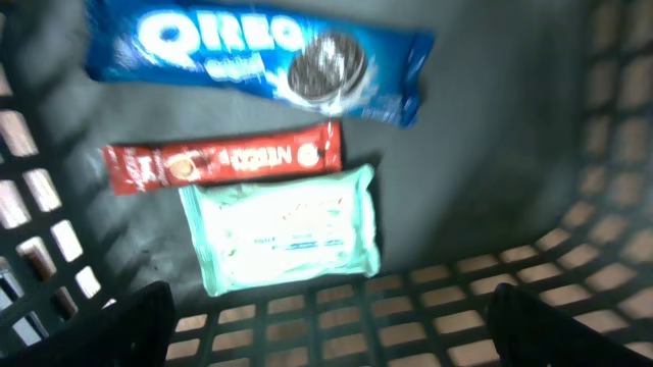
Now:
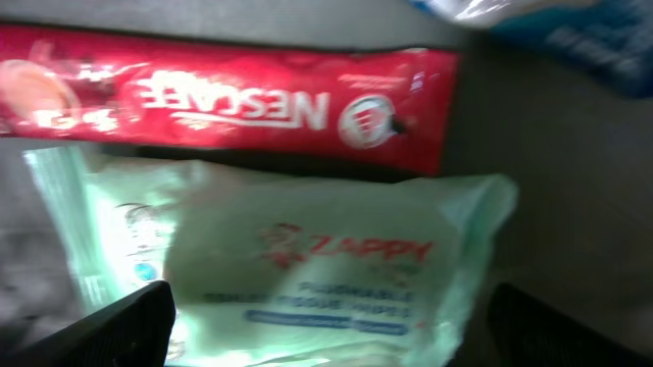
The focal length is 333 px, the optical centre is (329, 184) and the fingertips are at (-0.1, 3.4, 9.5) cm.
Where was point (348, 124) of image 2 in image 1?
[301, 157]
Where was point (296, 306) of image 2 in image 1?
[293, 239]
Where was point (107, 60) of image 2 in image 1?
[206, 149]
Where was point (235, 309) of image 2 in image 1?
[268, 245]
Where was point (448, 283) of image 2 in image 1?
[354, 215]
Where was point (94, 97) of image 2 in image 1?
[202, 164]
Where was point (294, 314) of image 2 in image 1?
[294, 243]
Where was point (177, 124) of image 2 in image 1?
[234, 169]
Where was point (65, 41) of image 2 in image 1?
[191, 144]
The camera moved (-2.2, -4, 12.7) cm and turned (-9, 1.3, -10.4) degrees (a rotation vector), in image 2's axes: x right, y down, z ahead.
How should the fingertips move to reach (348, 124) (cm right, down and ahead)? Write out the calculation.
Same point in image 1: (301, 157)
Lens distortion: small
With the camera's turn undone = (301, 157) rotated by (9, -1.3, 10.4) degrees = (303, 98)
Shift in x = 303 - 348 = -45 px
Pixels from centre = 303 - 329 = -26 px
Depth = (focal length · move right - pixels from centre · move ahead) / shift = (333 · (-2.2) - (-26) · 12.7) / (-45) = (-732.6 - (-330.2)) / (-45) = -402.4 / (-45) = 8.9 cm
Right of the camera = (x - centre x) · depth / focal length = (348 - 329) · 8.9 / 333 = 0.5 cm
Down from the camera = (y - centre y) · depth / focal length = (124 - 184) · 8.9 / 333 = -1.6 cm
From the fingertips = (right, down, depth) - fingertips = (0.5, -1.6, 8.9) - (-0.1, 3.4, 9.5) = (0.6, -5.0, -0.6) cm
Between the fingers? no
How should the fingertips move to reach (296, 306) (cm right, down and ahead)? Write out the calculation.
Same point in image 1: (293, 239)
Lens distortion: small
With the camera's turn undone = (293, 239) rotated by (9, -1.3, 10.4) degrees = (281, 179)
Shift in y = 179 - 306 = -127 px
Pixels from centre = 179 - 184 = -5 px
Depth = (focal length · move down - pixels from centre · move ahead) / shift = (333 · (-4) - (-5) · 12.7) / (-127) = (-1332 - (-63.5)) / (-127) = -1268.5 / (-127) = 10.0 cm
Right of the camera = (x - centre x) · depth / focal length = (296 - 329) · 10.0 / 333 = -1.0 cm
Down from the camera = (y - centre y) · depth / focal length = (306 - 184) · 10.0 / 333 = 3.7 cm
From the fingertips = (right, down, depth) - fingertips = (-1.0, 3.7, 10.0) - (-0.1, 3.4, 9.5) = (-0.9, 0.3, 0.5) cm
Between the fingers? yes
